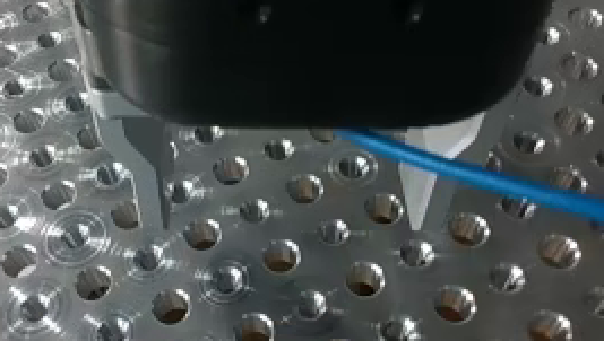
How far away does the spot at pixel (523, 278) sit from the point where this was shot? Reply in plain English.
It's 16.1 cm away.
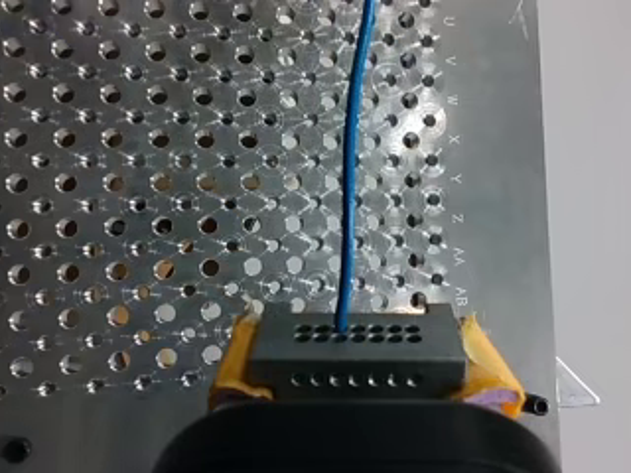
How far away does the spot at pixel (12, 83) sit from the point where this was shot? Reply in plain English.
It's 27.1 cm away.
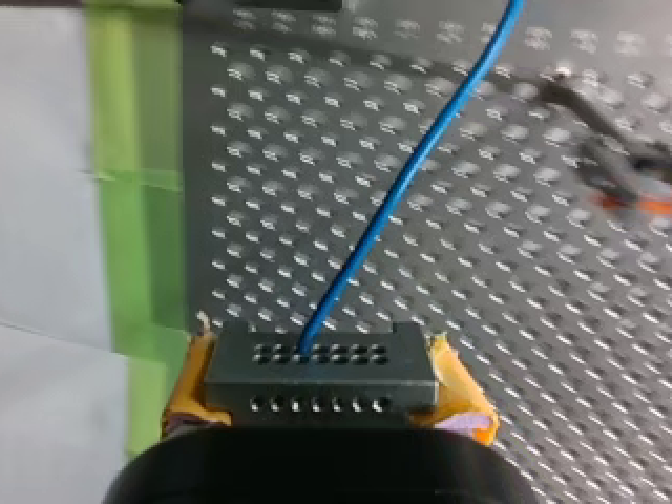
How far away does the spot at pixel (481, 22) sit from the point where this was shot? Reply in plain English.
It's 29.9 cm away.
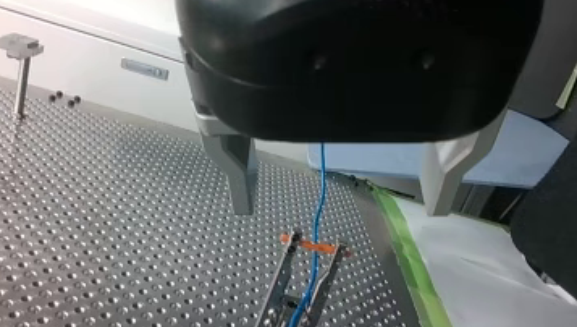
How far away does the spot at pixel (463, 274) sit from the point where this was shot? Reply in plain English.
It's 68.9 cm away.
